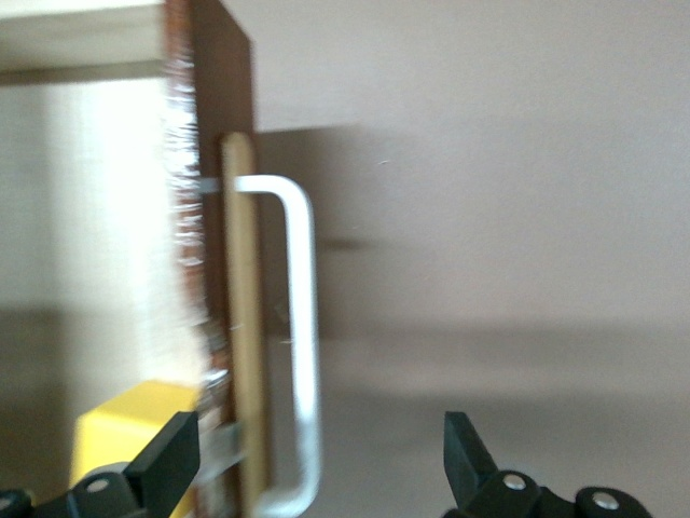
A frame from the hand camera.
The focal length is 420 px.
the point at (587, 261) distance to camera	31.3 cm.
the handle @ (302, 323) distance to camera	20.8 cm.
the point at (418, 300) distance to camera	33.8 cm.
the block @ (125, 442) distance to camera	19.1 cm.
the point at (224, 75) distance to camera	20.2 cm.
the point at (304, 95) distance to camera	33.7 cm.
